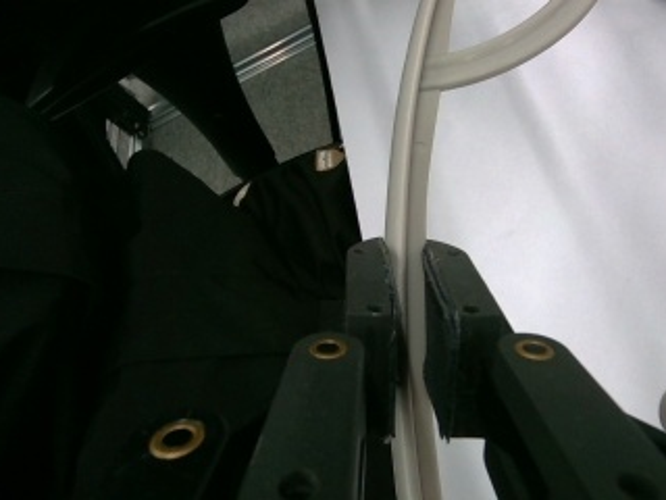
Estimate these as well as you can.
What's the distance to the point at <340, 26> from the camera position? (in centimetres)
31.7 cm.
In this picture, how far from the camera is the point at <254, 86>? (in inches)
55.5 in.
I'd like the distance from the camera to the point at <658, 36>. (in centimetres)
21.1 cm.
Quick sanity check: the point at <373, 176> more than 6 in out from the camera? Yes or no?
Yes.
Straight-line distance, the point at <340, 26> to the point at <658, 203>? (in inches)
9.2 in.
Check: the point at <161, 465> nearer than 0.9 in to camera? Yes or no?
No.
